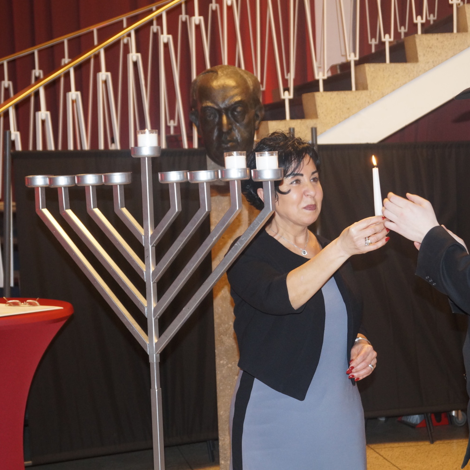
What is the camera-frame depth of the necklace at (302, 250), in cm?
285.0
